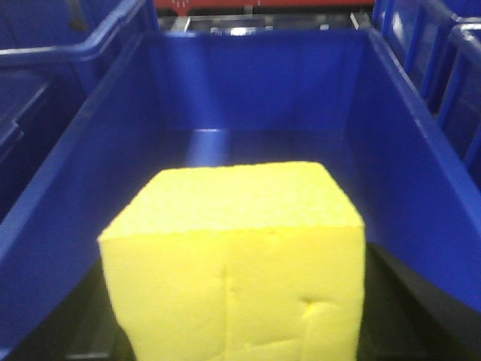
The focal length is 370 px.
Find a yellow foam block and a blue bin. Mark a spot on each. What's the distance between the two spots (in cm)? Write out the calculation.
Yellow foam block: at (234, 255), depth ≈ 7.4 cm
Blue bin: at (248, 83), depth ≈ 59.3 cm
Gap across the image ≈ 15.3 cm
Depth gap = 59.3 − 7.4 = 51.9 cm
Straight-line distance = √(gap across the image² + depth gap²) = √(15.3² + 51.9²) = 54.1 cm
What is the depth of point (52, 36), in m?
0.786
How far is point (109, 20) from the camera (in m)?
0.533
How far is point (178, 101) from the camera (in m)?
0.616
